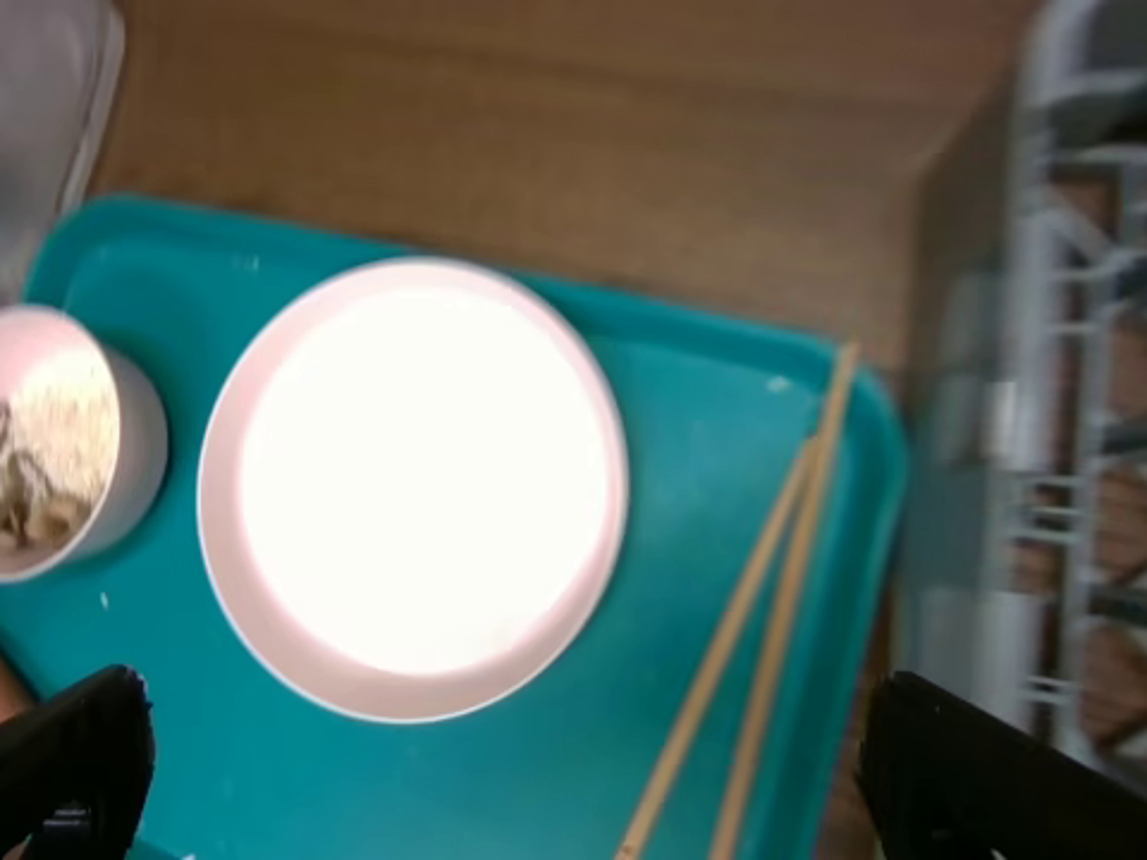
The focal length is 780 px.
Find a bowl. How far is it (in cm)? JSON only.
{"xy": [20, 335], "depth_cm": 36.3}
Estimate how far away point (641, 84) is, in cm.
33.4
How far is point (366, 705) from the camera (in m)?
0.309
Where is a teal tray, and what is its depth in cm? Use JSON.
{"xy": [290, 779], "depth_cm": 33.3}
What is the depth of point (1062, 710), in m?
0.251
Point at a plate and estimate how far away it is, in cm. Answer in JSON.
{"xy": [412, 464], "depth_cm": 33.5}
